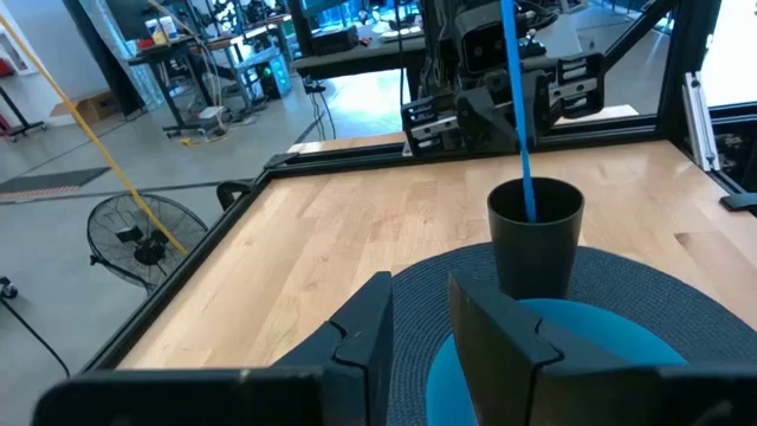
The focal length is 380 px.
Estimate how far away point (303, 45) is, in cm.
111.2
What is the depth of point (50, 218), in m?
3.179
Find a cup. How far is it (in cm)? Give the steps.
Position in the image: (535, 246)
Opposite edges: (492, 239), (577, 236)
Apparent size = √((577 − 492)² + (239 − 236)²) = 85 px
Physical size ≈ 6.5 cm
Distance = focal length × physical size / apparent size = 380 × 6.5 / 85 = 29.1 cm
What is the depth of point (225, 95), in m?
4.774
